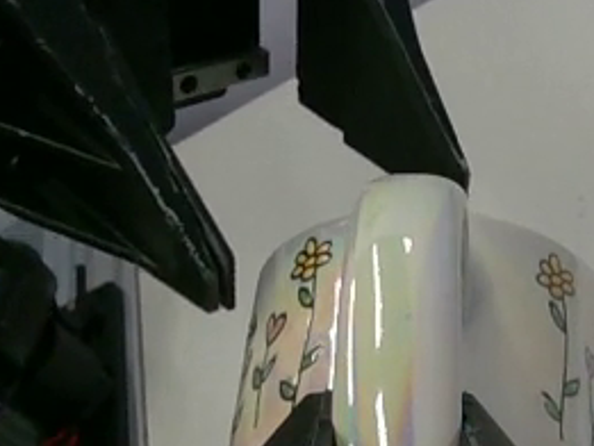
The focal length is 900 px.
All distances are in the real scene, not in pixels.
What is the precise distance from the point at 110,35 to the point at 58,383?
0.417m

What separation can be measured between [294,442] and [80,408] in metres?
0.533

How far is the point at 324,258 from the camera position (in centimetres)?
18.6

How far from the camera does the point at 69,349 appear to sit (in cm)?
60.7

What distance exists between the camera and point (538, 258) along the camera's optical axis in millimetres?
186

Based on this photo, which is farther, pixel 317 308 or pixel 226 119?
pixel 226 119

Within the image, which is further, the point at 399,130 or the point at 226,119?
the point at 226,119

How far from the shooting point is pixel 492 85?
65.0 centimetres

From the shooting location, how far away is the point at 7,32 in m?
0.211

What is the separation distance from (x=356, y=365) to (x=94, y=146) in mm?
108

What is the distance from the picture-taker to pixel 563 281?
0.186 m

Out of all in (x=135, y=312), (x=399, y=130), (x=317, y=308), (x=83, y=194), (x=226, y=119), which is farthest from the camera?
(x=226, y=119)

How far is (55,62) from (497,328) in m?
0.110

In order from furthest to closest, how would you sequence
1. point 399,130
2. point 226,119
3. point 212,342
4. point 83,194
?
1. point 226,119
2. point 212,342
3. point 399,130
4. point 83,194

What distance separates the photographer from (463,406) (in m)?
0.128

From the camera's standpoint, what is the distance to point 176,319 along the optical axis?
66.5 centimetres

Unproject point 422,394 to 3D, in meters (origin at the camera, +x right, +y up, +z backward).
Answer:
(0.017, -0.024, -0.121)

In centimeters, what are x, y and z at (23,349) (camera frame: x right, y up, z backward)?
(-16.7, -7.9, -56.8)

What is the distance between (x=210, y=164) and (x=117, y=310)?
154 mm

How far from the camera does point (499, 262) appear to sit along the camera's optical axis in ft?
0.584

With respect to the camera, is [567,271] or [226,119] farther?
[226,119]

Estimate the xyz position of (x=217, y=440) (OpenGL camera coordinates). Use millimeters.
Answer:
(-50, -139, -572)

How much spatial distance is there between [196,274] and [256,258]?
464mm
